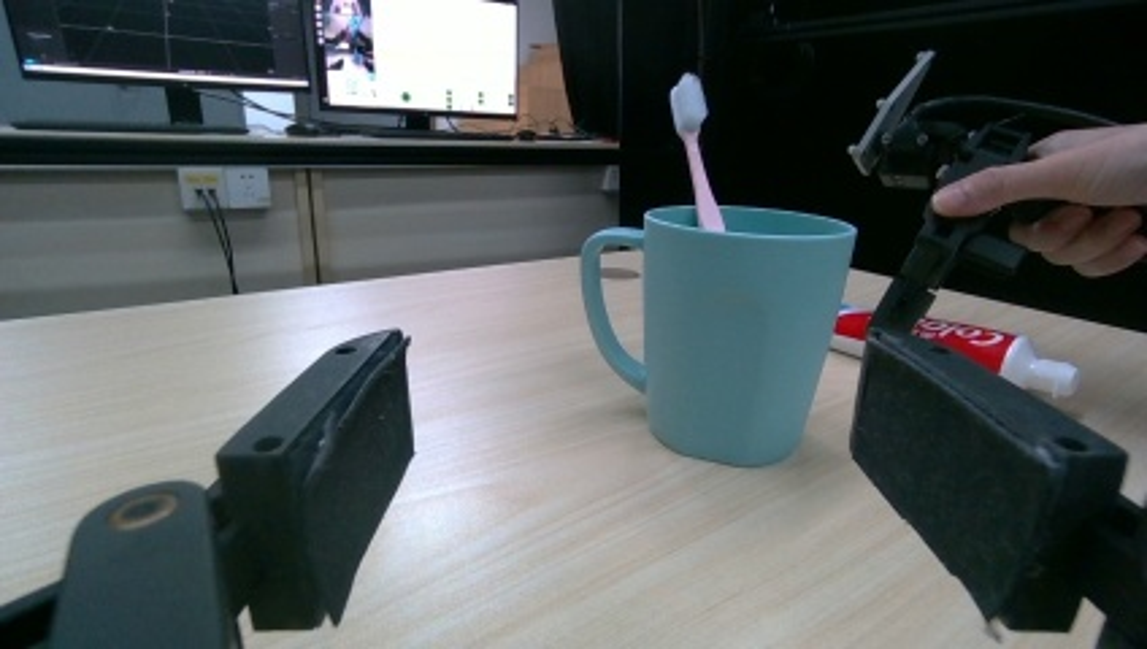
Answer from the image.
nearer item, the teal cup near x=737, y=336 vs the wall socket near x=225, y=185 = teal cup
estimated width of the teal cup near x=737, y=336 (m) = 0.112
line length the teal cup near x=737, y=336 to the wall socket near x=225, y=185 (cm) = 135.5
